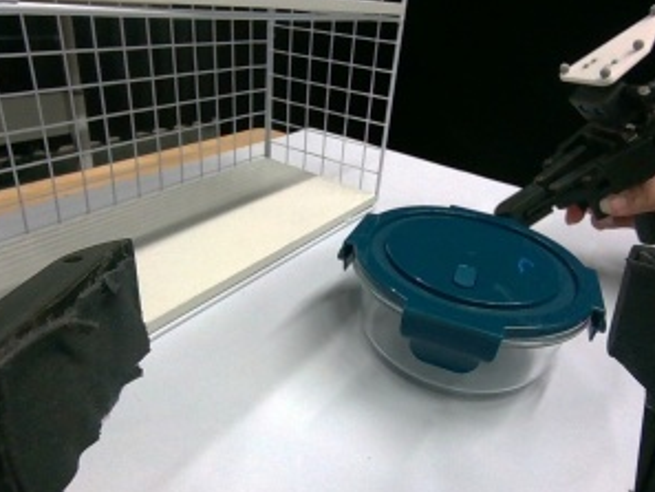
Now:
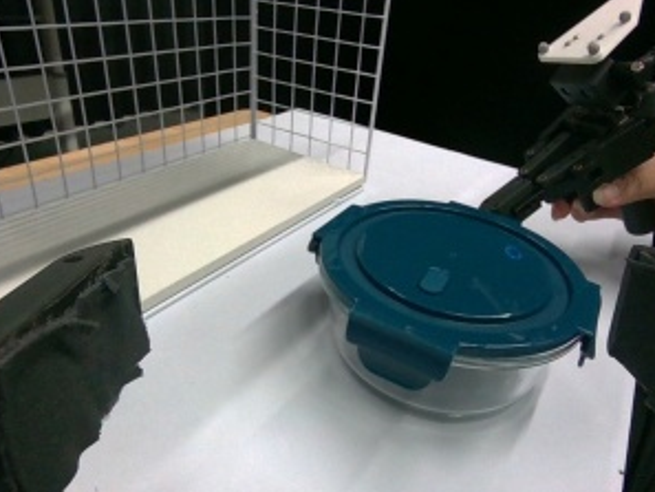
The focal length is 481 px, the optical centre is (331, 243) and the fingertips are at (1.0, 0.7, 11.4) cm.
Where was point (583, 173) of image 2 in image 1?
[592, 183]
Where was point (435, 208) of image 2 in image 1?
[454, 213]
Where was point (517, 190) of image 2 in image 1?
[530, 196]
